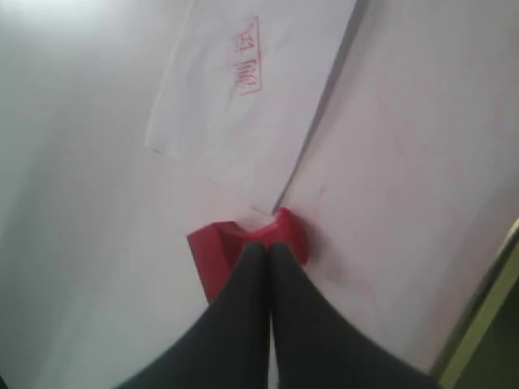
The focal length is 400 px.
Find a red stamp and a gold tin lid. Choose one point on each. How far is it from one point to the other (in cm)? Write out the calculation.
Red stamp: pixel (217, 250), depth ~ 18.2 cm
Gold tin lid: pixel (487, 323), depth ~ 15.1 cm
Difference in the image plane ~ 10.7 cm
Depth difference = 18.2 - 15.1 = 3.1 cm
Total distance = sqrt(difference in the image plane**2 + depth difference**2) = sqrt(10.7**2 + 3.1**2) = 11.1 cm
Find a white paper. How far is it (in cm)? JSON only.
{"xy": [244, 97], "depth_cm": 21.6}
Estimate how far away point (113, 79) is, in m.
0.267
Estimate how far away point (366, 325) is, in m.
0.177
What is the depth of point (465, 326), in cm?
15.4
